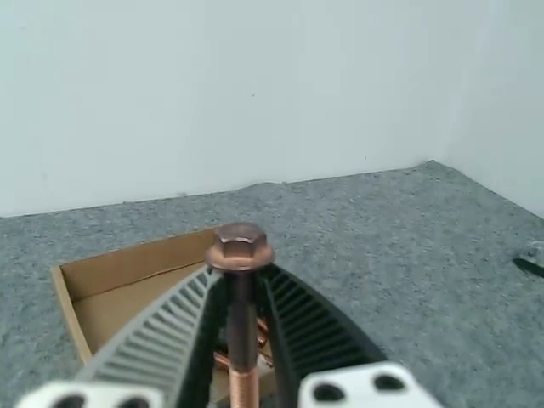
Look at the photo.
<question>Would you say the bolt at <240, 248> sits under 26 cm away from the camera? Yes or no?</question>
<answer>yes</answer>
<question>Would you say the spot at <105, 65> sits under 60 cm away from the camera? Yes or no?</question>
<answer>yes</answer>
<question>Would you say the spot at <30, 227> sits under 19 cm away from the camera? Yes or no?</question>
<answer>no</answer>
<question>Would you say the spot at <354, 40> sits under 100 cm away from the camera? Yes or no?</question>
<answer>yes</answer>
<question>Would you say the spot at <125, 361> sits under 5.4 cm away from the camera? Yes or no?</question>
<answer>no</answer>
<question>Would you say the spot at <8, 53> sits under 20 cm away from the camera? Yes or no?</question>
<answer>no</answer>
